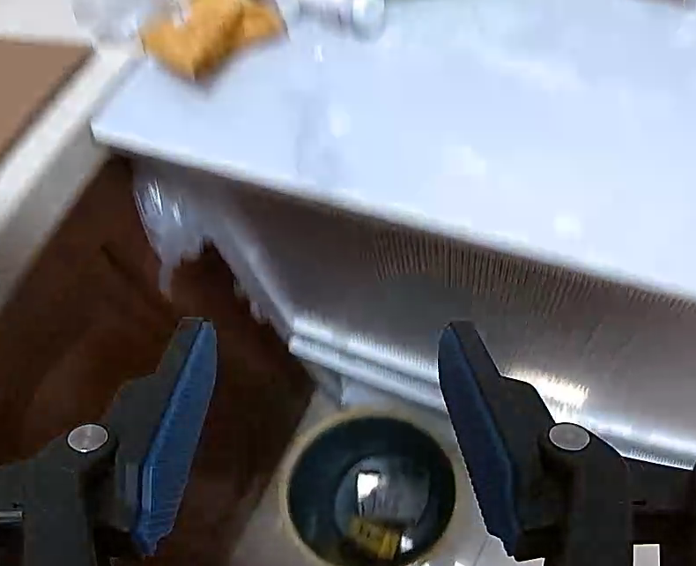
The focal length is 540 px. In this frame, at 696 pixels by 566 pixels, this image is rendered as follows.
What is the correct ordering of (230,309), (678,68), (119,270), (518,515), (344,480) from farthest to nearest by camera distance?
(344,480)
(230,309)
(119,270)
(678,68)
(518,515)

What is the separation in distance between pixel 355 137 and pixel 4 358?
291mm

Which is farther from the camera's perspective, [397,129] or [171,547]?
[171,547]

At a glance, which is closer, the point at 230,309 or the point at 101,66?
the point at 101,66

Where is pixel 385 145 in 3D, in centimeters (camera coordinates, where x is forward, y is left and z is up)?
(29.1, -2.1, 7.6)

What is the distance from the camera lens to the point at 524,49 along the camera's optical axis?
30.2cm

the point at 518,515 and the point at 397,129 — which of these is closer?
the point at 518,515

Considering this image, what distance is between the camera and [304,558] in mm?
870

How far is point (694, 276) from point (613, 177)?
69mm

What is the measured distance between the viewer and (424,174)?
0.920 feet

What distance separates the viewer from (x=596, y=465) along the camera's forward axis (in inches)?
2.93

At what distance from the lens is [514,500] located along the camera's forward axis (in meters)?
0.075

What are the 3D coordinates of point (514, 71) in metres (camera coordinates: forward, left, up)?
(0.296, -0.103, 0.124)

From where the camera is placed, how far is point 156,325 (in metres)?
0.499

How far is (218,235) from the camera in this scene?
0.469 meters

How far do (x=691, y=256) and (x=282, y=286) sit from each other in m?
0.398

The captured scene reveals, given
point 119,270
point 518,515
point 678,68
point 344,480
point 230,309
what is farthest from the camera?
point 344,480

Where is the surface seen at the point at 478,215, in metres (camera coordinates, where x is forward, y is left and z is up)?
(0.268, -0.067, 0.033)

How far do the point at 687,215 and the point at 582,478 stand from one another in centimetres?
23.2

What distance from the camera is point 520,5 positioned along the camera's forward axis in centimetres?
32.0

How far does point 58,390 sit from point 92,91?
245mm

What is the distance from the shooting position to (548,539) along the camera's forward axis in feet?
0.238

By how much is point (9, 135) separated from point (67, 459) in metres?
0.351
